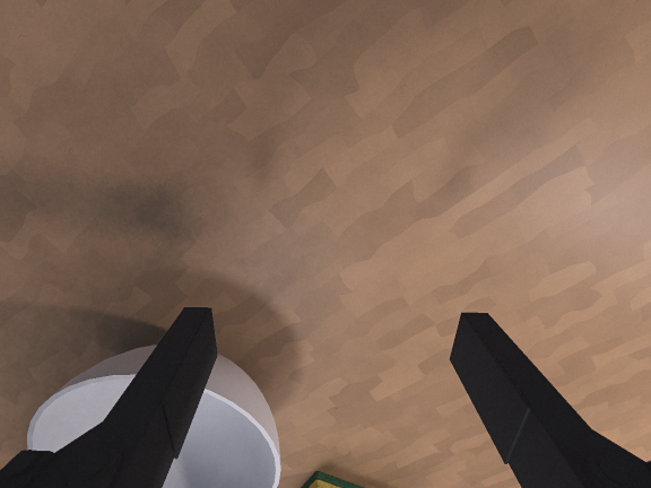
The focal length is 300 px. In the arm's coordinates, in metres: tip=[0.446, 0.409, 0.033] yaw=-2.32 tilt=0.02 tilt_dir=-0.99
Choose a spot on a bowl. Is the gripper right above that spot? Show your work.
Bowl: pixel (211, 438)
Where the gripper would land: (326, 242)
Offset right in the picture ≈ -0.091 m
Offset up in the picture ≈ -0.177 m
Picture right, in the arm's axes = (cos(yaw), sin(yaw)) = (cos(-2.32), sin(-2.32)) = (-0.681, -0.732)
Picture up, in the arm's axes = (-sin(yaw), cos(yaw)) = (0.732, -0.681)
Move = offset right × picture right + offset up × picture up = -0.091 × (-0.681, -0.732) + (-0.177) × (0.732, -0.681) = (-0.068, 0.187) m
Target = tip + move = (0.446, 0.409) + (-0.068, 0.187) = (0.378, 0.596) m
Length of the move = √((-0.068)² + 0.187²) = 0.199 m
Lined up (within 0.02 m)? 0.199 ≥ 0.02, so no
